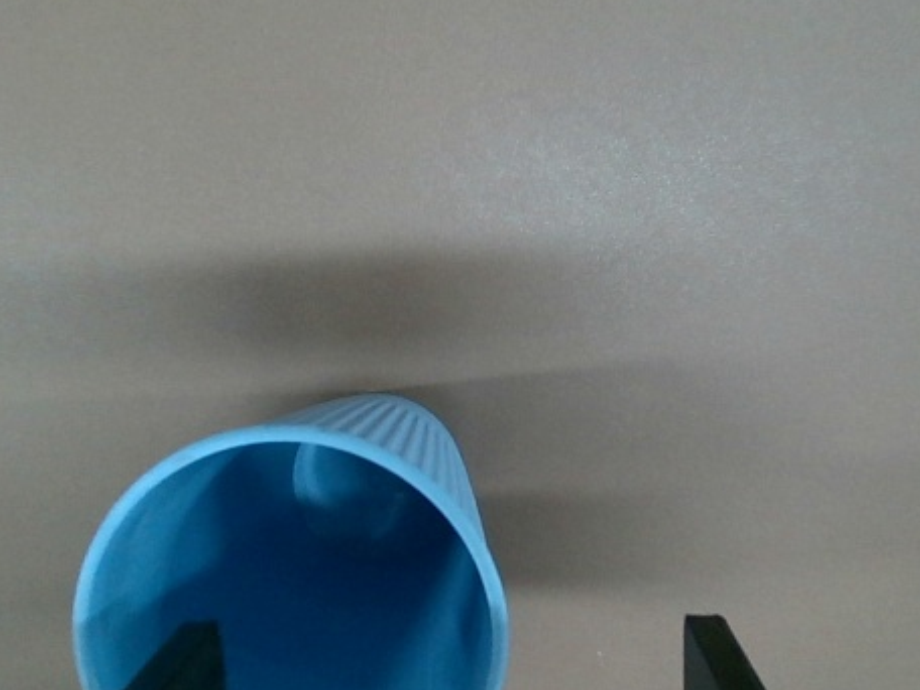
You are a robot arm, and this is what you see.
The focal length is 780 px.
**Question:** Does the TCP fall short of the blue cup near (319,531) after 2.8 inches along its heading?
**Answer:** yes

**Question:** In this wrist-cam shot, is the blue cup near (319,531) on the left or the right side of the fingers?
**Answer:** left

